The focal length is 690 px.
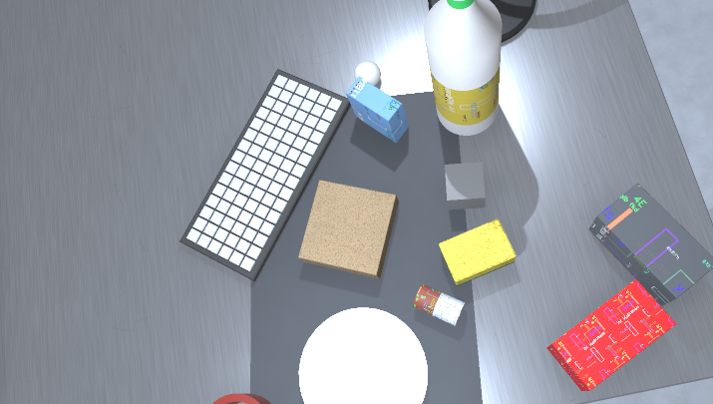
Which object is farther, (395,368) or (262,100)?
(262,100)

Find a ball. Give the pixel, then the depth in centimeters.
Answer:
[368,72], 100.2 centimeters

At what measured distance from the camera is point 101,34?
1150mm

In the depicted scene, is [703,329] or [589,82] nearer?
[703,329]

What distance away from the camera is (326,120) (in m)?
1.02

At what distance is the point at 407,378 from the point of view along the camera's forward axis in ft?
2.98

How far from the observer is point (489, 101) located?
35.45 inches

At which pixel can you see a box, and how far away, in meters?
[652, 244], 0.835 meters

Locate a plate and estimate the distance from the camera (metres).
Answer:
(363,371), 0.925 metres

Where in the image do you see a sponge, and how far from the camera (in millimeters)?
[478, 252], 904 millimeters

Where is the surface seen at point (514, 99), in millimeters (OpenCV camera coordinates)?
(226, -148, 993)

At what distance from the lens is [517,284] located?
3.031ft

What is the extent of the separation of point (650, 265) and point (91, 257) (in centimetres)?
78.1

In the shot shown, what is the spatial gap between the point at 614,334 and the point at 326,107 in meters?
0.50

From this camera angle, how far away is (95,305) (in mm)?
1022

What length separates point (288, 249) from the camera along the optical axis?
3.254ft

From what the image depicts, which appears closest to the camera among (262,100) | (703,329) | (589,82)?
(703,329)

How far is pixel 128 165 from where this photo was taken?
1.07 m

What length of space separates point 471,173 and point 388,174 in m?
0.13

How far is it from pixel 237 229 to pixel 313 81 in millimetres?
256

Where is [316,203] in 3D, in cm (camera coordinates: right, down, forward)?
(-5.6, 0.3, 96.5)
